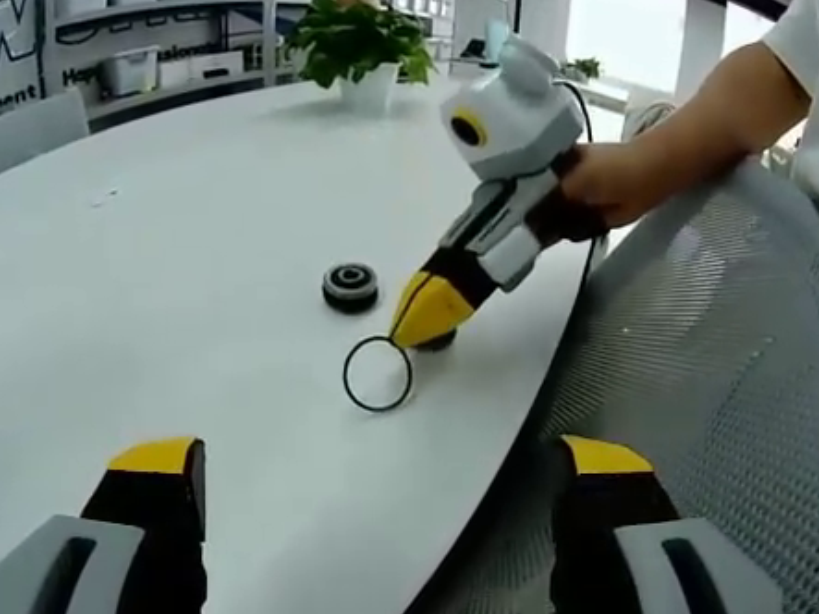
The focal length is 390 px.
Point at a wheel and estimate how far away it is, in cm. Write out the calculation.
Location: (350, 287)
Edge pixels: (322, 288), (378, 288)
Size in the image = 378 − 322 = 56 px
Physical size ≈ 4.2 cm
Depth = focal length × physical size ÷ size in the image = 390 × 4.2 ÷ 56 = 29.2 cm
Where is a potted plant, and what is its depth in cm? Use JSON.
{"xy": [357, 45], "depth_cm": 79.6}
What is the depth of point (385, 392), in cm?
23.4
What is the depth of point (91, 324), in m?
0.249
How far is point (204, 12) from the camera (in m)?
2.146
